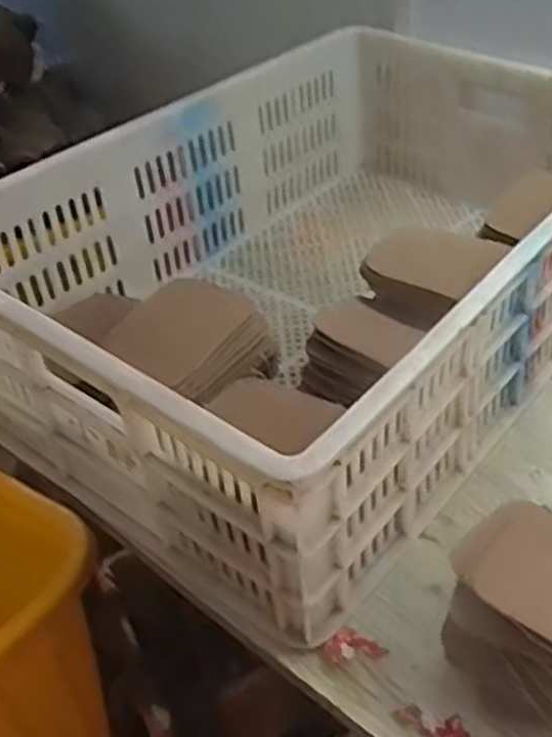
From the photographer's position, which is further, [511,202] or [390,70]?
[390,70]

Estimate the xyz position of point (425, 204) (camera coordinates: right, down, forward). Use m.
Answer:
(0.187, -0.204, 0.999)

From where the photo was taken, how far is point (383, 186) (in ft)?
3.515

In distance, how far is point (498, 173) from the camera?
955mm

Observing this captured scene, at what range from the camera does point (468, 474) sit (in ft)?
2.168

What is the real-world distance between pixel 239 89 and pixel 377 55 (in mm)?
199

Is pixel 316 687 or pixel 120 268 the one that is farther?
pixel 120 268

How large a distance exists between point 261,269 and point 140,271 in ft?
0.444

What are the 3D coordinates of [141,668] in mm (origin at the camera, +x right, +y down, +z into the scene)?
(-152, 345, 965)

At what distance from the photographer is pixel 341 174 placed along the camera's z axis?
1.092m

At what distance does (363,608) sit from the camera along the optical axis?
0.580 meters

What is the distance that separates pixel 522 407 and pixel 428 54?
47.3 cm

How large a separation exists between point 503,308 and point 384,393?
0.625 ft

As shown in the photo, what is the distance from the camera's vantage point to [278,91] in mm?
957

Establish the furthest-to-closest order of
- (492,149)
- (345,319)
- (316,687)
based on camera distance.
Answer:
(492,149) → (345,319) → (316,687)

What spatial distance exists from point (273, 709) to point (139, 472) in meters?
0.509

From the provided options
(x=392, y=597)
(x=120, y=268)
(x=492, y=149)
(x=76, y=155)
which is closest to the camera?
(x=392, y=597)

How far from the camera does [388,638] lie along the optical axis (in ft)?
1.858

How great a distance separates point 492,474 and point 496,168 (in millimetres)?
449

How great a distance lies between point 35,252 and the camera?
2.550ft

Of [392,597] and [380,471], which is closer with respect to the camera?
[380,471]

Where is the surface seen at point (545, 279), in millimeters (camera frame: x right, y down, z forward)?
(228, -76, 670)

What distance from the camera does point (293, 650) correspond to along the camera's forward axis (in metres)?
0.555
